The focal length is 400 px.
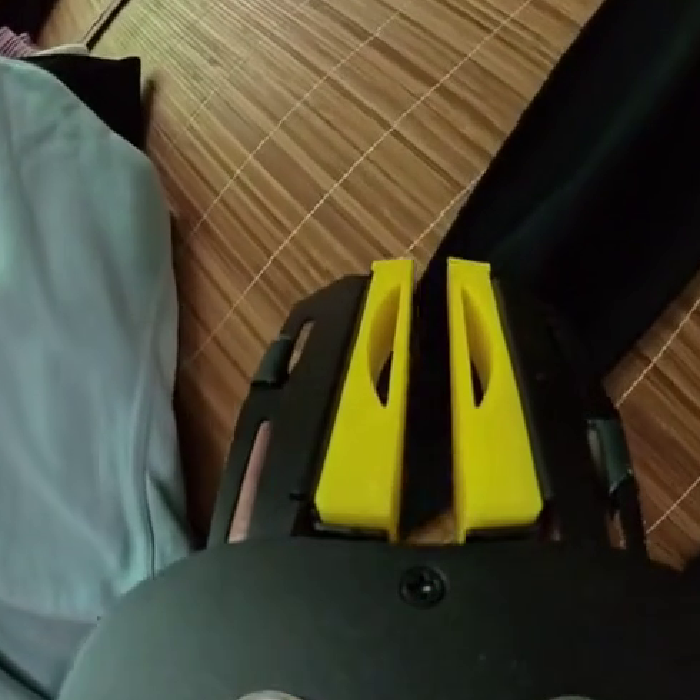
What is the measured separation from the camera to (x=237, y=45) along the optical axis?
235 millimetres

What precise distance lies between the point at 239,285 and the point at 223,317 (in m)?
0.02

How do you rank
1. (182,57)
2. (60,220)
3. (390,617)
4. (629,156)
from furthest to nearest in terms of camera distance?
(182,57), (60,220), (629,156), (390,617)

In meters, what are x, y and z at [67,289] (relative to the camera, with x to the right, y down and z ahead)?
(-0.168, -0.027, 0.210)

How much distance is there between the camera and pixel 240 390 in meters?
0.25

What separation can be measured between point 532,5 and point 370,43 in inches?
4.24

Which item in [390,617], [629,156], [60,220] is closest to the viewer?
[390,617]

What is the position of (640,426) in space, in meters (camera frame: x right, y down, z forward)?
(0.150, 0.047, 0.178)

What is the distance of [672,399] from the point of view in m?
0.17

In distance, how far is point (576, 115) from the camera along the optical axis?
0.538 feet

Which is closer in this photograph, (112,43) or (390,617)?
(390,617)

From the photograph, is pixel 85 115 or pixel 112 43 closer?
pixel 85 115

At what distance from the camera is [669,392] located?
0.563 ft

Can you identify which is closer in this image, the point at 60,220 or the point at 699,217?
the point at 699,217

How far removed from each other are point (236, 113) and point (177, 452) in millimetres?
225

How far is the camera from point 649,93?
13.4cm

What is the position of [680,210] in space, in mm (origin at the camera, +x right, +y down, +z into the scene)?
(169, -66, 153)

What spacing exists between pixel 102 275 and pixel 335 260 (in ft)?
0.46

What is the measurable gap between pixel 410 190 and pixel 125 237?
17.6 cm

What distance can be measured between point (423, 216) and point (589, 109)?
109 mm

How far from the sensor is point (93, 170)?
0.701ft

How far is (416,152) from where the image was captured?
0.669ft

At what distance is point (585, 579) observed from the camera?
4.8 centimetres
